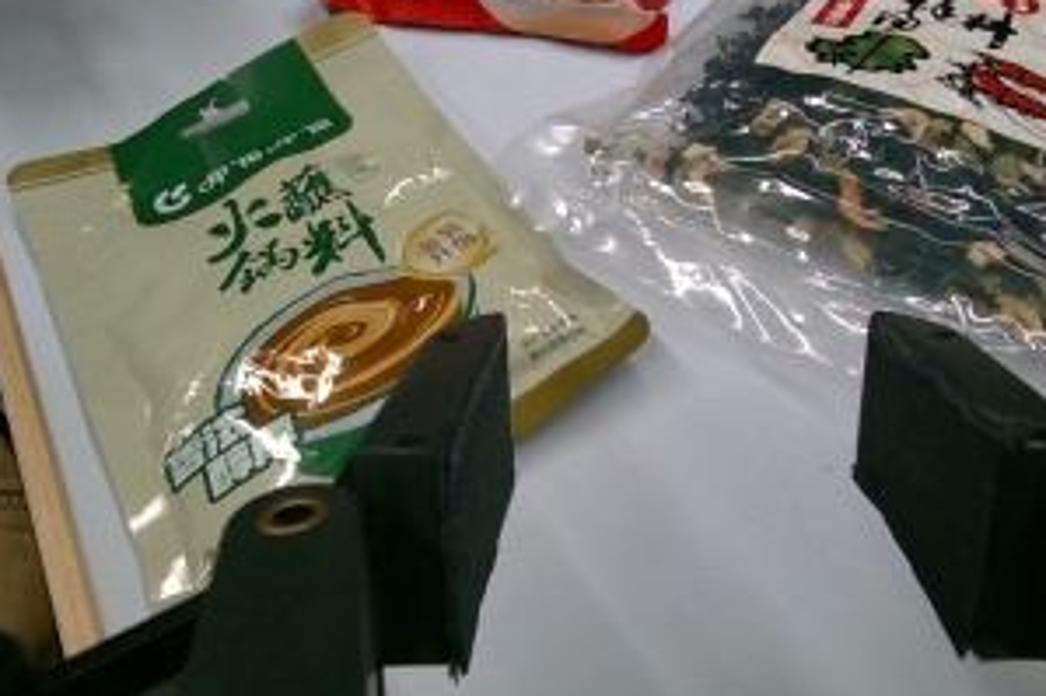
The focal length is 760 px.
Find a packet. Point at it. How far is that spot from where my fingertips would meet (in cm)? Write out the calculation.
Where the fingertips would meet: at (681, 373), depth ≈ 11.2 cm
Packet: at (264, 243), depth ≈ 22.1 cm
Ahead = object depth - fingertip depth = 22.1 - 11.2 = 10.9 cm
Right of the fingertips ≈ -11.3 cm
Down from the fingertips ≈ -3.0 cm
Straight-line distance = sqrt(ahead^2 + right^2 + down^2) = sqrt(10.9^2 + (-11.3)^2 + (-3.0)^2) = 16.0 cm
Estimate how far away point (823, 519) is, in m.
0.17
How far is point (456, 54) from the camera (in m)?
0.29
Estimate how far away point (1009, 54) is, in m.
0.23
